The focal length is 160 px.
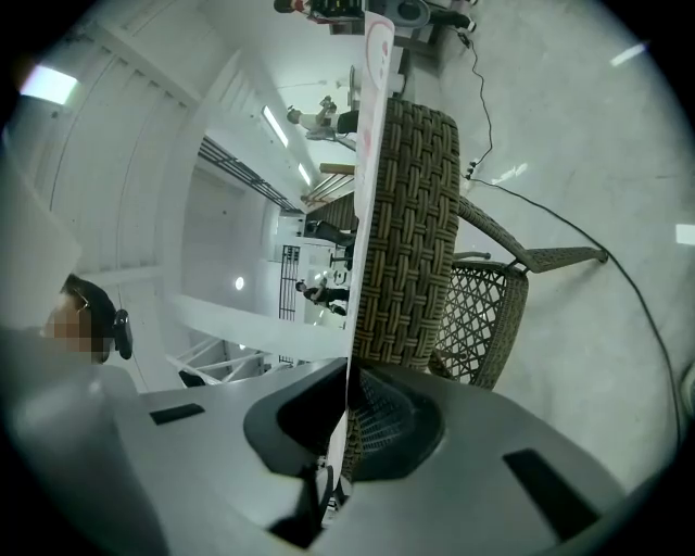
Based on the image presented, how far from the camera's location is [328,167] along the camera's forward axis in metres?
2.637

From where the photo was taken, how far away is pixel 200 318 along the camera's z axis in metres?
1.286

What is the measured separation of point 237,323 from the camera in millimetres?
1300

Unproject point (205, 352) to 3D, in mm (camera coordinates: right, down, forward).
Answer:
(-1219, 671, 1083)

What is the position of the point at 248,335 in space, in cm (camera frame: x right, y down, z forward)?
(-85.6, 52.2, 125.6)

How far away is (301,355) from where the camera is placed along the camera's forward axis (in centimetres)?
120.9

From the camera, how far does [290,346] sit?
123.8 centimetres

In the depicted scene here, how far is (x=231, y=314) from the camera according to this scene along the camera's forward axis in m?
1.336

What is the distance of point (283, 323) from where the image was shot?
1.336 metres

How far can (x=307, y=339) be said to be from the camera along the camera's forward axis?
1.280 metres

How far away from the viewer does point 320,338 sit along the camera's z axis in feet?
4.240
